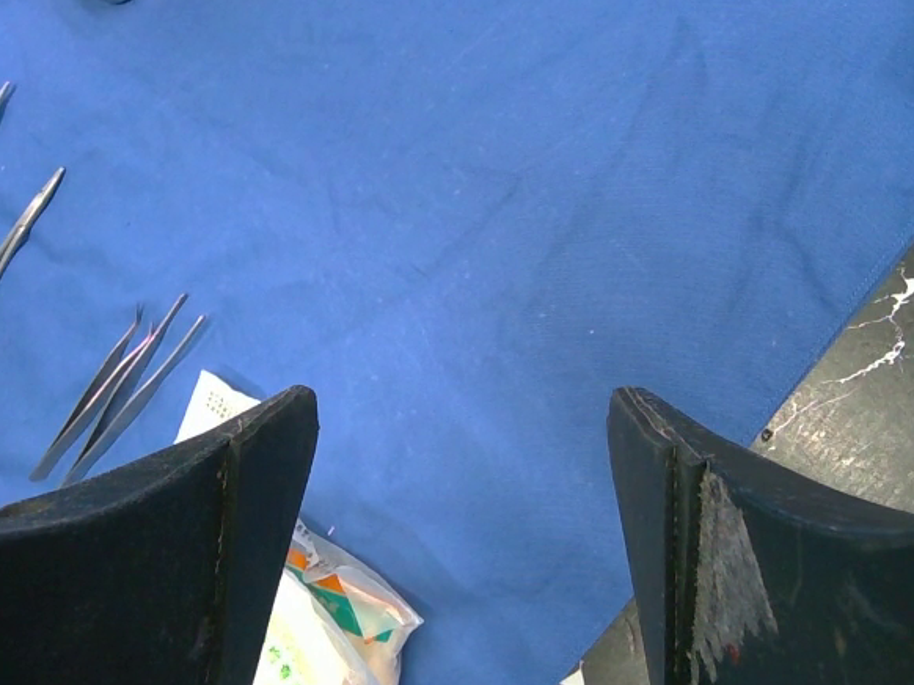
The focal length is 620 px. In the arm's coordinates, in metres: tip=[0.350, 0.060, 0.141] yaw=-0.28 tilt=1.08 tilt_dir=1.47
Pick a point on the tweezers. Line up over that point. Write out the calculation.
Tweezers: at (16, 236)
Spot straight below the gripper: (556, 413)
Error right in the image ≈ -0.328 m
Error up in the image ≈ 0.110 m
Image right, in the arm's axes = (cos(yaw), sin(yaw)) = (cos(-0.28), sin(-0.28)) = (0.961, -0.276)
Image up, in the arm's axes = (-sin(yaw), cos(yaw)) = (0.276, 0.961)
Move = error right * image right + error up * image up = -0.328 * (0.961, -0.276) + 0.110 * (0.276, 0.961) = (-0.285, 0.196) m
New position = tip + move = (0.350, 0.060) + (-0.285, 0.196) = (0.065, 0.256) m
Length of the move = sqrt((-0.285)^2 + 0.196^2) = 0.346 m
Lined up before moving (within 0.02 m)? 0.346 >= 0.02, so no
